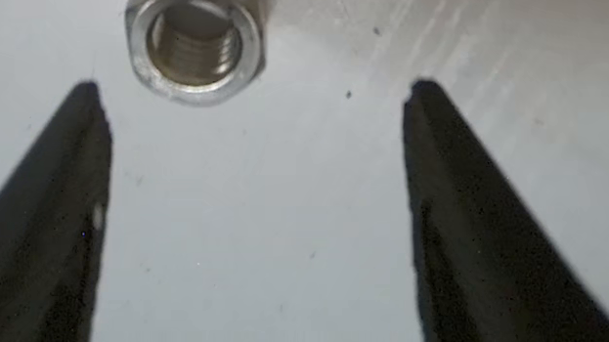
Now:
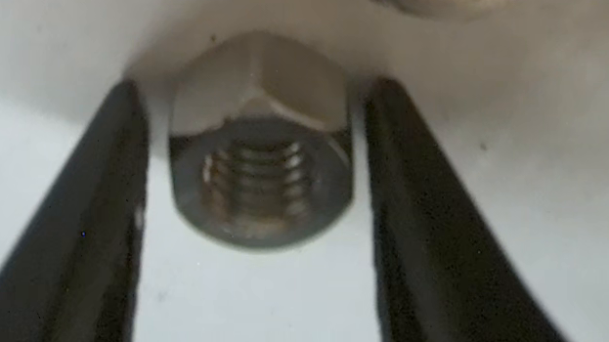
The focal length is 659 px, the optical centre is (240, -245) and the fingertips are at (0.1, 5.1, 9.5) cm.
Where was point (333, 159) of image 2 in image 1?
[248, 29]
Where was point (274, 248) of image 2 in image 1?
[209, 103]
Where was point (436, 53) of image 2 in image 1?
out of view
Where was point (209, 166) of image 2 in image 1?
[155, 31]
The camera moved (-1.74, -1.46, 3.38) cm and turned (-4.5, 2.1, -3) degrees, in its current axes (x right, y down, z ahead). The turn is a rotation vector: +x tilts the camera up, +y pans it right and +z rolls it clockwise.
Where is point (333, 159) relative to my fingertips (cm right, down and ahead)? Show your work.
Match in image 1: (248, 29)
Lens distortion: small
Without the rotation = (248, 29) rotated by (4.5, -2.1, 3) degrees = (211, -30)
Shift in y = -30 - 159 = -189 px
Pixels from centre = -30 - (-245) = 215 px
Depth = (focal length × move down - pixels from centre × move ahead) / shift = (659 × (-1.46) - 215 × 3.38) / (-189) = (-962.14 - 726.7) / (-189) = -1688.84 / (-189) = 8.9 cm
Right of the camera ≈ 1.3 cm
Down from the camera ≈ 5.1 cm
From the fingertips = (right, down, depth) - fingertips = (1.3, 5.1, 8.9) - (0.1, 5.1, 9.5) = (1.2, 0.0, -0.6) cm
Between the fingers? yes
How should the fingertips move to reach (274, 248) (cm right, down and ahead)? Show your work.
Match in image 1: (209, 103)
Lens distortion: small
Without the rotation = (209, 103) rotated by (4.5, -2.1, 3) degrees = (170, 38)
Shift in y = 38 - 248 = -210 px
Pixels from centre = 38 - (-245) = 283 px
Depth = (focal length × move down - pixels from centre × move ahead) / shift = (659 × (-1.46) - 283 × 3.38) / (-210) = (-962.14 - 956.54) / (-210) = -1918.68 / (-210) = 9.1 cm
Right of the camera ≈ 0.5 cm
Down from the camera ≈ 6.4 cm
From the fingertips = (right, down, depth) - fingertips = (0.5, 6.4, 9.1) - (0.1, 5.1, 9.5) = (0.4, 1.3, -0.4) cm
Between the fingers? maybe
